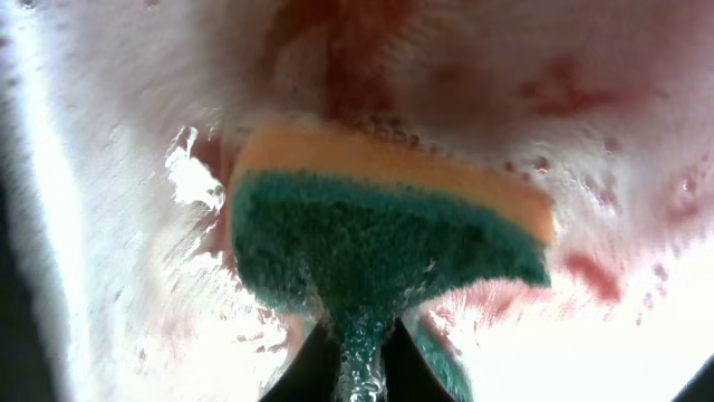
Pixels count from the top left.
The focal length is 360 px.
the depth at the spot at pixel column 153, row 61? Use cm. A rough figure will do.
6 centimetres.
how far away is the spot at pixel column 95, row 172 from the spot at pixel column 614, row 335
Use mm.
133 millimetres.
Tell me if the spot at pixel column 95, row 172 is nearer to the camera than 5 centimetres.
Nope.
